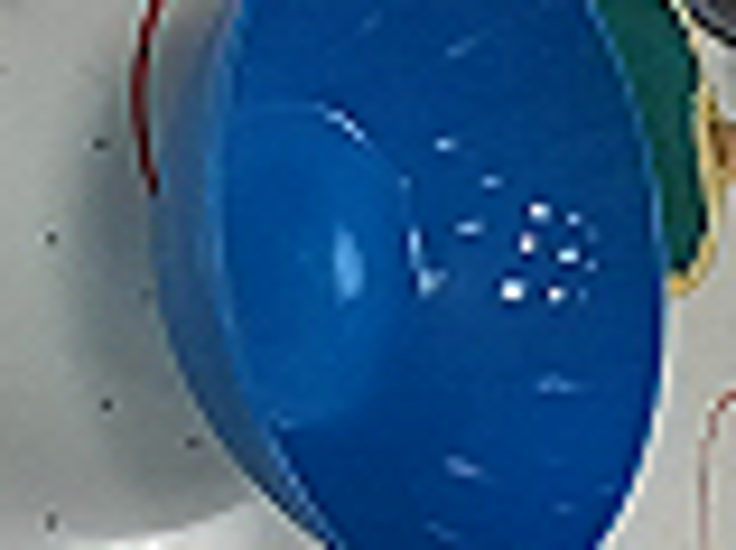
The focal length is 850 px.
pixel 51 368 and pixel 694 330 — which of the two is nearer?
pixel 51 368

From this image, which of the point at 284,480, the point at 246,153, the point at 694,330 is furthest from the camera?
the point at 694,330

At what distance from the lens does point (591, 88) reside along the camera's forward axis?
0.25 meters

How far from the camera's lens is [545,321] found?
0.25 m

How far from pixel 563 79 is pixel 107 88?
128 mm

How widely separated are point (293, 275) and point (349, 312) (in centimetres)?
2.2

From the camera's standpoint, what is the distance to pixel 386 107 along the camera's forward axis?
251mm

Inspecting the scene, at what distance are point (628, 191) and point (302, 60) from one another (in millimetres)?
105

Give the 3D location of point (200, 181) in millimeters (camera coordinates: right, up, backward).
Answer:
(-27, 15, -138)

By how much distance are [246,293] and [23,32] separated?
0.08 meters

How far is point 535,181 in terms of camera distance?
25.8cm

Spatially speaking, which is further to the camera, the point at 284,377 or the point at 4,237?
the point at 284,377

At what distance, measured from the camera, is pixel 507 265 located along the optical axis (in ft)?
0.85

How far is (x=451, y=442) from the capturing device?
0.23 meters

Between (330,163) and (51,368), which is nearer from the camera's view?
(51,368)

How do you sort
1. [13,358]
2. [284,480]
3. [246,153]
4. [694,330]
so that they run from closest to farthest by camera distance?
1. [284,480]
2. [13,358]
3. [246,153]
4. [694,330]

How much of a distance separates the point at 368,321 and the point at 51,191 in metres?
0.10

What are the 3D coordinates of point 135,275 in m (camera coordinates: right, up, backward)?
(-0.054, 0.000, -0.201)

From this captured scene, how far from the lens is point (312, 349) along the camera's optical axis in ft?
0.78

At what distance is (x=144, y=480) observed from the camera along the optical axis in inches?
7.86

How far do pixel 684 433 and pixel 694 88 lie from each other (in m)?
0.18

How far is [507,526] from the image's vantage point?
20.9 cm

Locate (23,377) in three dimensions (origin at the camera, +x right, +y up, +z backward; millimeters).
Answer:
(-71, -21, -181)
